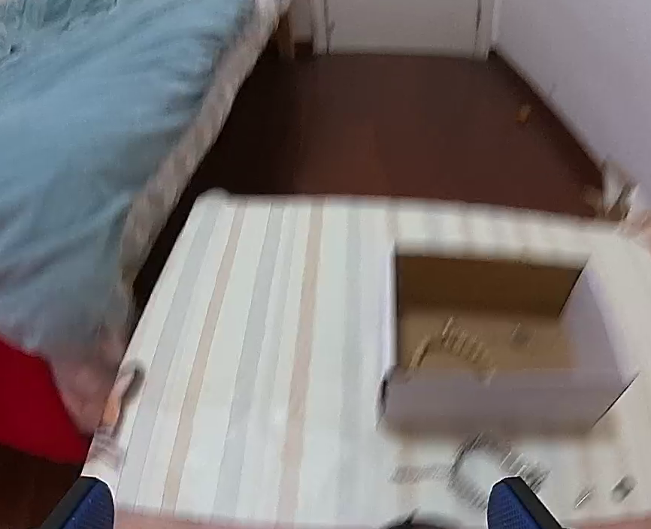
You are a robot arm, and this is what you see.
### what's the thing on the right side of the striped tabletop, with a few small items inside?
It's an open box.

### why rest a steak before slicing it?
So it keeps its juices

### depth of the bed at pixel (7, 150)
Depth: 15.3 in.

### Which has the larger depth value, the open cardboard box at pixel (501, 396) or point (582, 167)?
Point (582, 167), it's more distant.

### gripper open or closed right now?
The gripper is open.

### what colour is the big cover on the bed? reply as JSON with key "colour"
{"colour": "blue"}

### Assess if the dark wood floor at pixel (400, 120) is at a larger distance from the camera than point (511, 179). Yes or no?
Yes.

